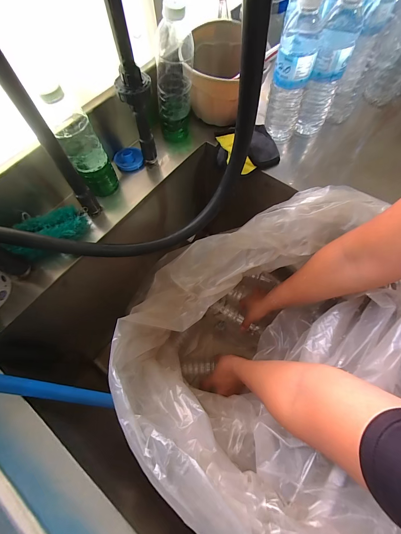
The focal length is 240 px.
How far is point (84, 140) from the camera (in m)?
0.364
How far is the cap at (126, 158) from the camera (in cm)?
48.2
